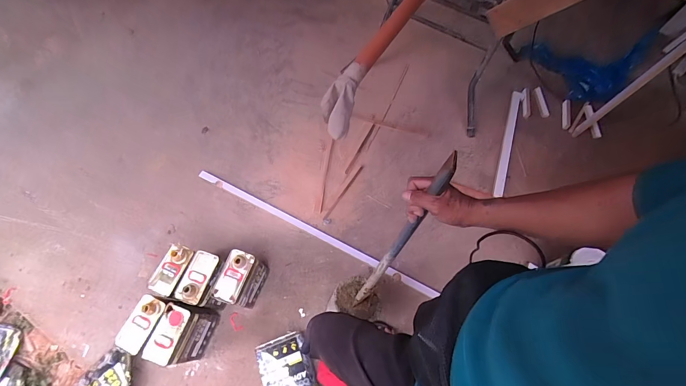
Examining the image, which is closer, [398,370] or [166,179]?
[398,370]

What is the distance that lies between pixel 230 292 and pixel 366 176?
0.785 m

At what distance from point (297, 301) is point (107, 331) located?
747mm

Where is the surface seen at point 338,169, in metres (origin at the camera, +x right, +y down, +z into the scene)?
(-0.023, -0.112, 1.542)

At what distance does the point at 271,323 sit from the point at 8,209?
136.0cm

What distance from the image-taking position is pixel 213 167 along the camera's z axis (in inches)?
60.05

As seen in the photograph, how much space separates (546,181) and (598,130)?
0.342 meters

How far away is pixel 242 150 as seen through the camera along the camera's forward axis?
5.191ft

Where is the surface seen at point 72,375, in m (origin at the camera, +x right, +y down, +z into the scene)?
(-1.053, 0.713, 1.278)

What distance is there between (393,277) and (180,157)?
115.8cm

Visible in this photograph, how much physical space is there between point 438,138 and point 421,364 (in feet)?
4.436

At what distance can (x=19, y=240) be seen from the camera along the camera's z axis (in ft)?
4.703

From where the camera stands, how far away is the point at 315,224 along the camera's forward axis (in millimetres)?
1433

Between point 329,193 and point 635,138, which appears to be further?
point 635,138

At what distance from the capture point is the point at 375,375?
0.499 m

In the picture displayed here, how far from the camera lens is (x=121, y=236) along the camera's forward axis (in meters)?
1.441

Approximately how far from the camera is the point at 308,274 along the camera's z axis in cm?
132.4

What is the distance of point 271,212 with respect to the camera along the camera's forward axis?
1446mm

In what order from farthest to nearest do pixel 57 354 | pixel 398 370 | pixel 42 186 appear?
pixel 42 186 > pixel 57 354 > pixel 398 370

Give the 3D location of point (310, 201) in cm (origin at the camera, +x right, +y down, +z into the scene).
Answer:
(-14.7, 3.7, 147.2)

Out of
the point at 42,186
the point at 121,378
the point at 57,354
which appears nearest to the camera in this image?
the point at 121,378

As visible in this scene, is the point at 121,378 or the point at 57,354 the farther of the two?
the point at 57,354

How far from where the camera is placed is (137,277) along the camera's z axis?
135.5 cm
